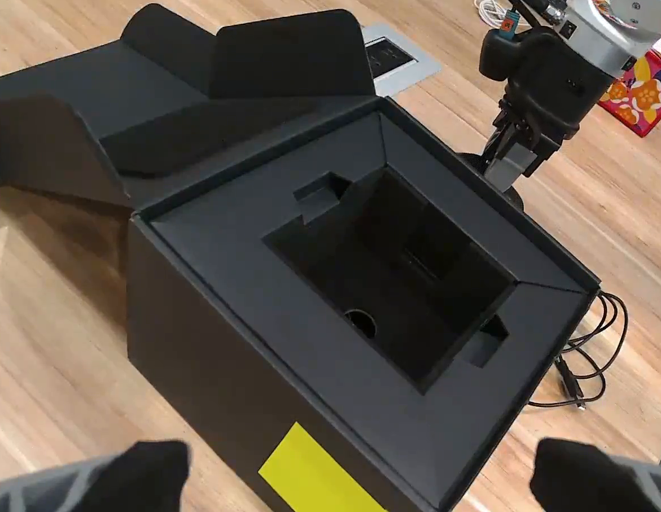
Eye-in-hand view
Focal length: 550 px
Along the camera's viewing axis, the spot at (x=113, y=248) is 17.4 in out.
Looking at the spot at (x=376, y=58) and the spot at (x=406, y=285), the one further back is the spot at (x=376, y=58).
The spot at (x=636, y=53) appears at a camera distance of 16.8 in.
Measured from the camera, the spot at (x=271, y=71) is 18.5 in away.
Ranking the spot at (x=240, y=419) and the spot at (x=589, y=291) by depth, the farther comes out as the spot at (x=589, y=291).
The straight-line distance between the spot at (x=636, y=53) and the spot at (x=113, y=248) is 17.8 in.
